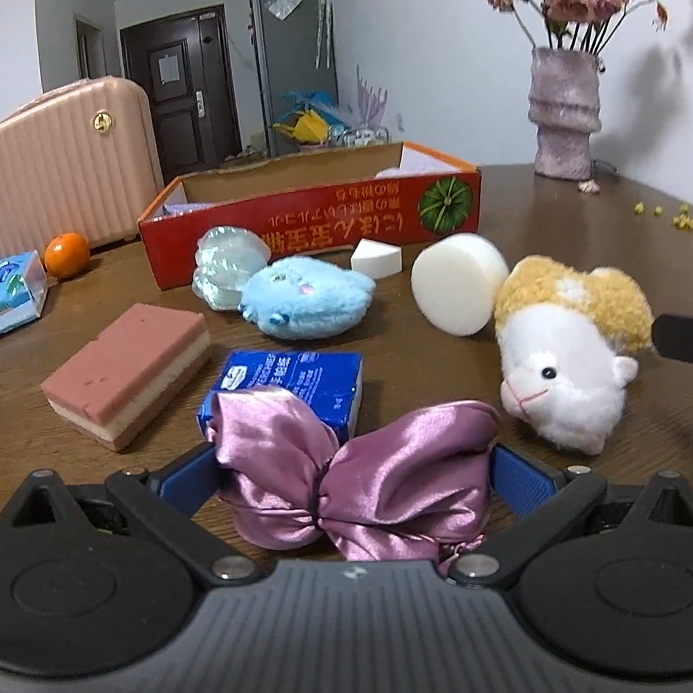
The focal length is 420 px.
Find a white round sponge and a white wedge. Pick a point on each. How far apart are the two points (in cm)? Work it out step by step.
White round sponge: pixel (457, 290), depth ≈ 24.9 cm
White wedge: pixel (375, 257), depth ≈ 33.6 cm
Offset in the image plane ≈ 6.0 cm
Depth offset = 33.6 - 24.9 = 8.7 cm
Straight-line distance = √(offset in the image plane² + depth offset²) = √(6.0² + 8.7²) = 10.6 cm
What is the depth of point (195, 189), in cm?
52.1
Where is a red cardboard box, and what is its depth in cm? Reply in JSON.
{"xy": [315, 215], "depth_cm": 36.3}
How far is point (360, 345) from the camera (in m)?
0.270
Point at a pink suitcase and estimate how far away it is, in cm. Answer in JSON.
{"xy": [58, 165], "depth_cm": 41.2}
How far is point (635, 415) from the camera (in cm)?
19.5
